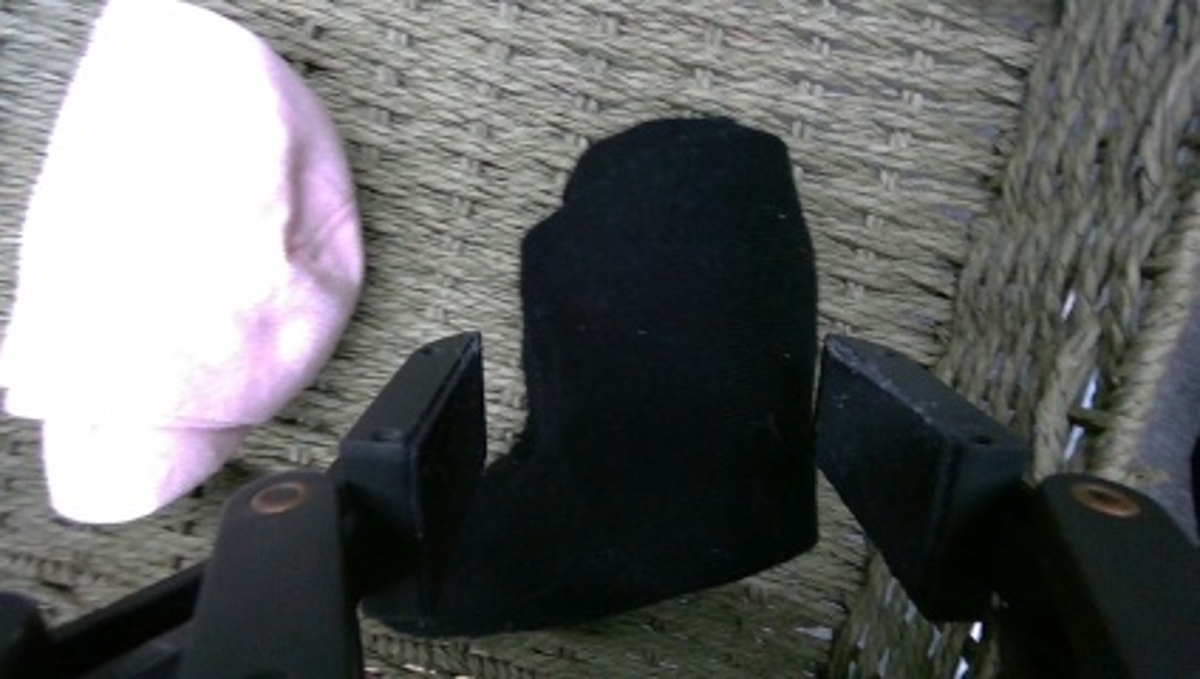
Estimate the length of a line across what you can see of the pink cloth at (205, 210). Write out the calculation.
Actual size ~ 10.4 cm
Opposite edges: (106, 523), (260, 40)
Size in pixels = sqrt((260 - 106)**2 + (523 - 40)**2) = 507 px
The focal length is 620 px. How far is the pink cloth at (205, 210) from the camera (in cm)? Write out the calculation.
Distance = focal length * actual size / size in pixels = 620 * 10.4 / 507 = 12.7 cm
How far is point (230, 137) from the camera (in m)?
0.124
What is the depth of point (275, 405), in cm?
13.9
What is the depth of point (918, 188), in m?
0.167
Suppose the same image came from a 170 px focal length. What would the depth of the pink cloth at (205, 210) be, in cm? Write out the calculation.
Distance = focal length * actual size / size in pixels = 170 * 10.4 / 507 = 3.5 cm
